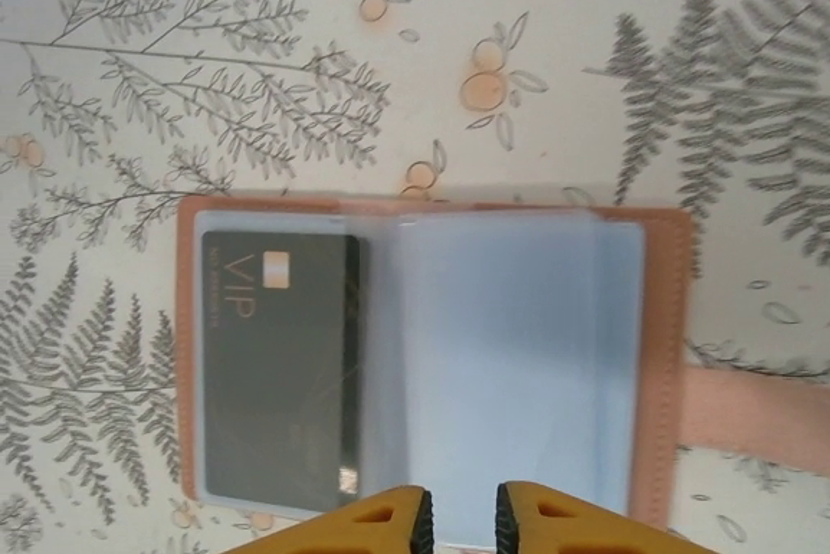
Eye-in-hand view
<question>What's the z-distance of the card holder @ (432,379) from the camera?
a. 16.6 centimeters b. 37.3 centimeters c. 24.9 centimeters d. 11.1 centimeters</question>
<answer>a</answer>
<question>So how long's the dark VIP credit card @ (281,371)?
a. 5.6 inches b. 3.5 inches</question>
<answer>b</answer>
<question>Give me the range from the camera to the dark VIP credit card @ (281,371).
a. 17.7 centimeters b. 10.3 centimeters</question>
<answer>a</answer>
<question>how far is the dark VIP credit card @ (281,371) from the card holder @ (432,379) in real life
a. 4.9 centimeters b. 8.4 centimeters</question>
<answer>a</answer>
